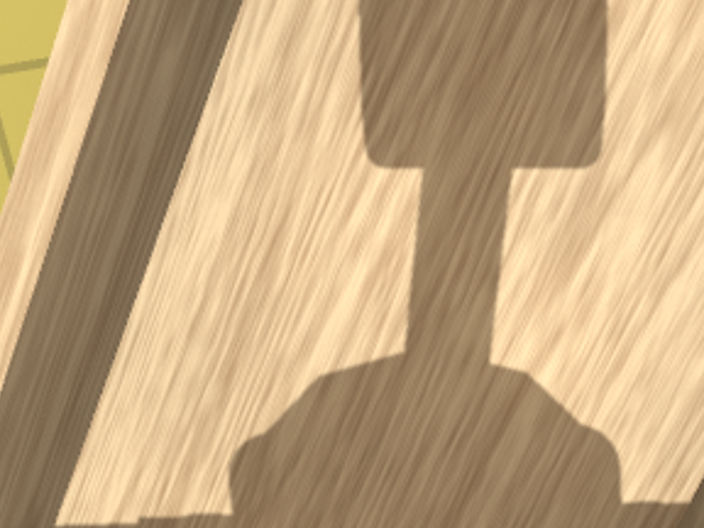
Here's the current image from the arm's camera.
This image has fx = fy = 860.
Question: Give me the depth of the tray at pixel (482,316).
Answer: Around 0.172 m.

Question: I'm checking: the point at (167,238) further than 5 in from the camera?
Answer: yes

